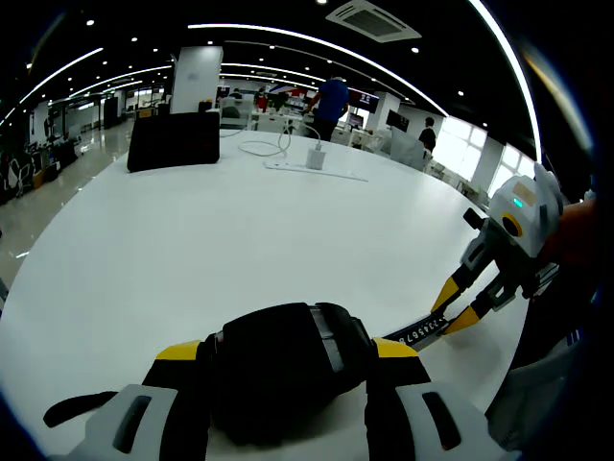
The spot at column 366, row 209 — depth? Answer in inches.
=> 14.8
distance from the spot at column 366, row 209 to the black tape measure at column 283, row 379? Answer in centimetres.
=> 36.0
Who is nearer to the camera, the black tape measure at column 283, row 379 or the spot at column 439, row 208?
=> black tape measure at column 283, row 379
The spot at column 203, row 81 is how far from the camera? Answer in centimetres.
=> 336.0
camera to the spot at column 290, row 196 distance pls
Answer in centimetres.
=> 34.8
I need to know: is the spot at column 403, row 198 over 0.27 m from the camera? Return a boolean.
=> true
